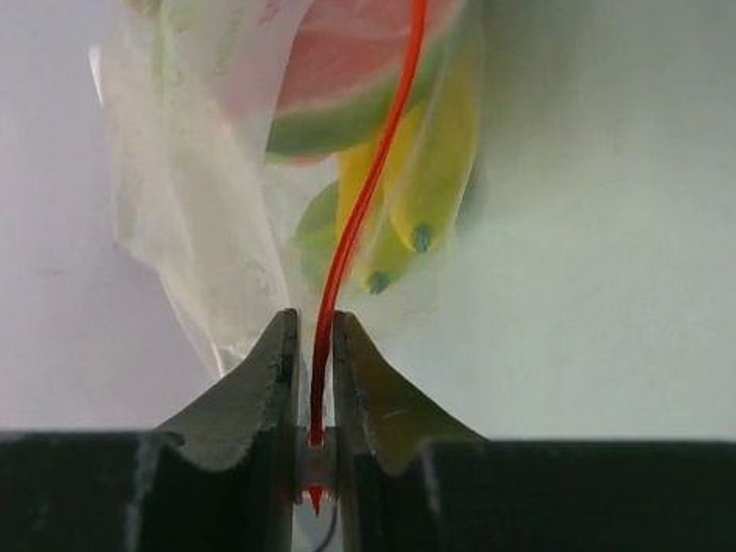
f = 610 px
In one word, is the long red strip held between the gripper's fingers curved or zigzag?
Curved
Which is closest to the camera between the spot at (x=36, y=96) and the spot at (x=378, y=507)?
the spot at (x=378, y=507)
What depth would a depth sensor at the camera report for the pink-and-green slice at (x=363, y=7)?
~19.0 centimeters
how far between the spot at (x=50, y=186) and the pink-and-green slice at (x=363, y=7)
~69.1 centimeters
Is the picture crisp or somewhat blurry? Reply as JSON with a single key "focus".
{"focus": "somewhat blurry"}
Estimate the true distance between the spot at (x=347, y=327) and the spot at (x=36, y=96).
~73.7 centimeters
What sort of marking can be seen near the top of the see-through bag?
Faint printed lettering
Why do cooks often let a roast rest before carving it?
So it keeps its juices
